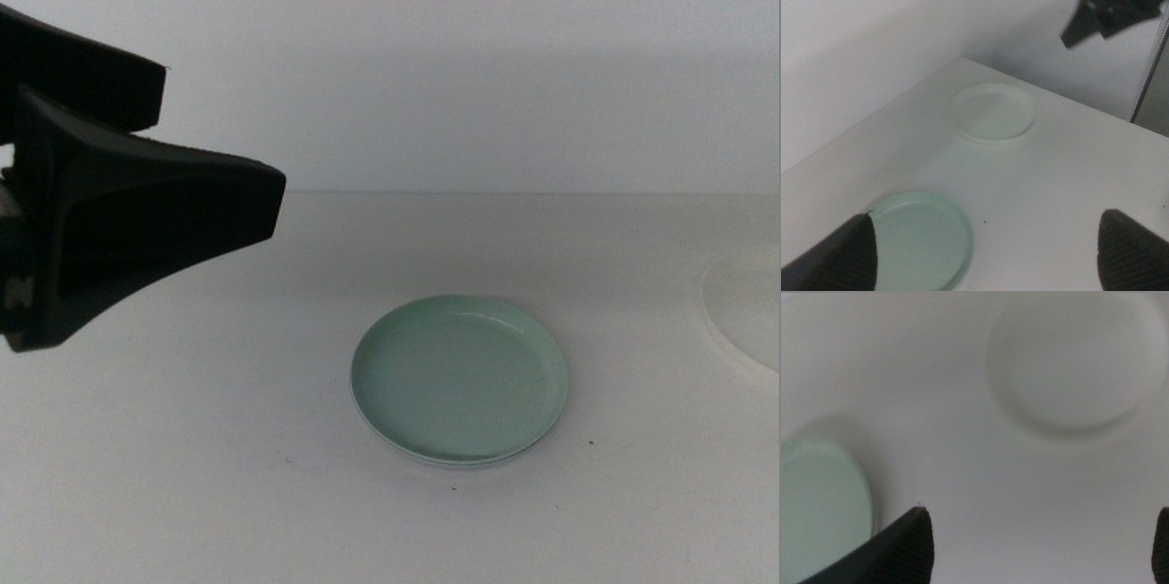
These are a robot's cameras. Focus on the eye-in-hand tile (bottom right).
Is the mint bowl seen at <813, 504> left or right of the gripper, and by how much, in mm? Roughly is fine. Use signs: + is left.
+256
Is the white bowl seen at <1078, 362> left or right of the gripper, and by how much, in mm? Roughly is fine. Positive means left.
-51
The white bowl seen at <1078, 362>: how far in front of the fingers, along the direction the hand points, in mm? Roughly is fine.
294
